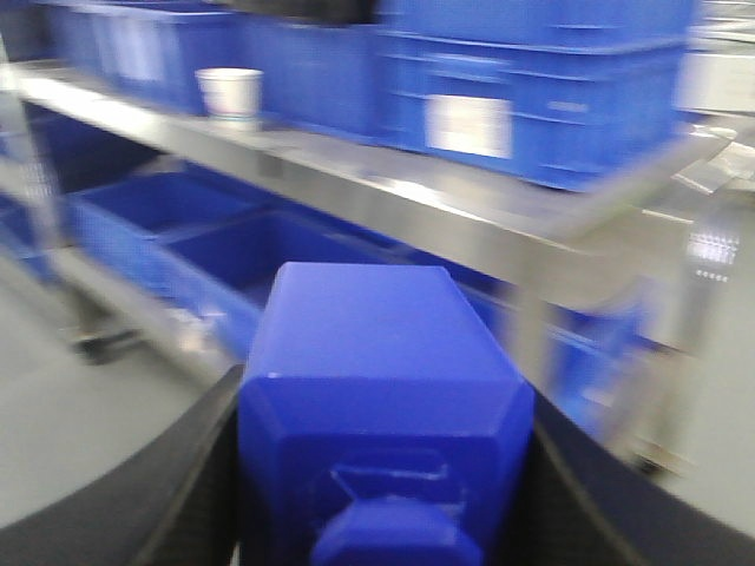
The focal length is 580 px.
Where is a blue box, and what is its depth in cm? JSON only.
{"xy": [378, 342], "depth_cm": 10.1}
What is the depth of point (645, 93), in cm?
76.7
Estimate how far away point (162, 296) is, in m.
1.48
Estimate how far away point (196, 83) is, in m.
1.07
